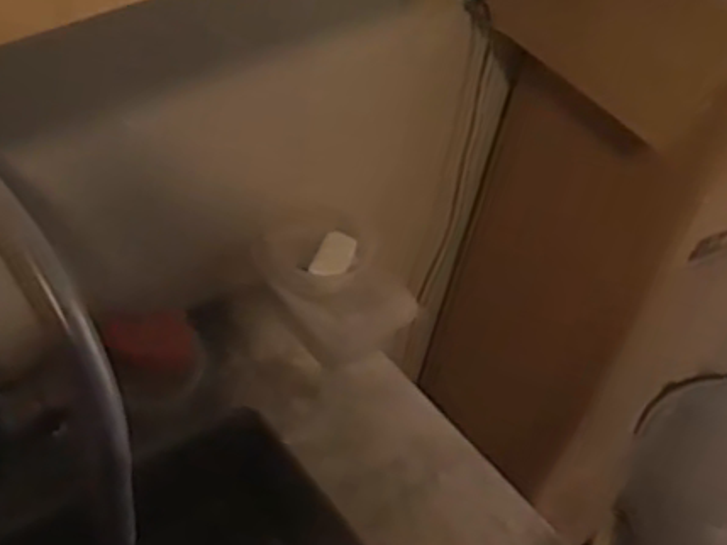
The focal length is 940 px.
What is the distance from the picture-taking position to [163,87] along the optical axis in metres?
0.866

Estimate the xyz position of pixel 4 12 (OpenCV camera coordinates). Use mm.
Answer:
(-105, -77, 269)

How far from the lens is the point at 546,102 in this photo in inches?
42.21

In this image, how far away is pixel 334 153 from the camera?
3.464 ft

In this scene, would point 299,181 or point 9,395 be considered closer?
point 9,395

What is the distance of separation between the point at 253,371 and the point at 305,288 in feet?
0.320

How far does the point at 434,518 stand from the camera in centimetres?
85.4

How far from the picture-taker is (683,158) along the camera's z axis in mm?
895

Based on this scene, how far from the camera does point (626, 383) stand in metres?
1.177

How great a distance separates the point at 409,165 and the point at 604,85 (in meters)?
0.284

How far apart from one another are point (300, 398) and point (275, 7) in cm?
38.0

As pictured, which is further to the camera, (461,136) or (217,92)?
(461,136)

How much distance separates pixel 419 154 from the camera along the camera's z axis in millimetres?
1107

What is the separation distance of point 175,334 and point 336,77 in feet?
1.049

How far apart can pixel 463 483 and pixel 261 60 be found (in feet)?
1.460

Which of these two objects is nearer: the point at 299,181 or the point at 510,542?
the point at 510,542

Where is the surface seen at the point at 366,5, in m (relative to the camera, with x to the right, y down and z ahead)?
(0.001, -0.254, 0.924)

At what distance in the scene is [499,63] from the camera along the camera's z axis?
3.496 ft

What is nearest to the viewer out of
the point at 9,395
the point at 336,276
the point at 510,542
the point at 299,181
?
the point at 9,395

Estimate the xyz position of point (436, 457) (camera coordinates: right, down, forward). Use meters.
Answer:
(0.066, 0.171, 0.879)

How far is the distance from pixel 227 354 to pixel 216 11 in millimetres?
322

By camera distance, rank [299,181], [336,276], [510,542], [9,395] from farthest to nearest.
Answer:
[299,181] → [336,276] → [510,542] → [9,395]

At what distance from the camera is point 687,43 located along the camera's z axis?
84.2 cm
